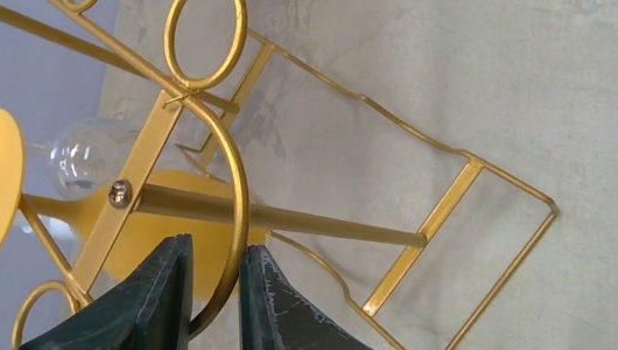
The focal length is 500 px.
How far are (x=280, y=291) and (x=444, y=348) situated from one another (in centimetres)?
35.7

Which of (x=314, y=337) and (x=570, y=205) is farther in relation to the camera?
(x=570, y=205)

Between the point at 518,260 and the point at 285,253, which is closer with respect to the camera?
the point at 518,260

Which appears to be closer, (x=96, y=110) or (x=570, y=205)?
(x=570, y=205)

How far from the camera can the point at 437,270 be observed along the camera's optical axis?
17.04 inches

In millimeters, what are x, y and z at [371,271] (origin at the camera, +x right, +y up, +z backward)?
(54, -86, -459)

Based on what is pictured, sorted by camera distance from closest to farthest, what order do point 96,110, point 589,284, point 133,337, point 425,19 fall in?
point 133,337 < point 589,284 < point 425,19 < point 96,110

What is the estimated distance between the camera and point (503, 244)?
41.3 centimetres

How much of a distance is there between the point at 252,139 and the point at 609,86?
12.75 inches

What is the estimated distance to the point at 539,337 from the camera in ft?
1.278

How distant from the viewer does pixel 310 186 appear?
0.505 metres

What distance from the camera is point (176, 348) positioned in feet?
0.321

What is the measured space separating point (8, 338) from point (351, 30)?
0.570 meters

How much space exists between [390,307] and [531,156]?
0.167 metres

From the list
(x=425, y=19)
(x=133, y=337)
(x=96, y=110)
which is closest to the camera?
(x=133, y=337)

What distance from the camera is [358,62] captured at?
0.506m

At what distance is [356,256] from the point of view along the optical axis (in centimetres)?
46.8

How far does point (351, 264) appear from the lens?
0.470m

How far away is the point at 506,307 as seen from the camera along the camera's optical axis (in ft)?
1.324

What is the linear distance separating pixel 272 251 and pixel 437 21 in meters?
0.270

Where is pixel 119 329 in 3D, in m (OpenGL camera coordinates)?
(-0.031, -0.025, -0.078)

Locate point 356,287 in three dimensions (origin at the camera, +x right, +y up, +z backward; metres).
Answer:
(0.041, -0.102, -0.463)

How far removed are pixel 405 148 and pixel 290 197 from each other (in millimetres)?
124
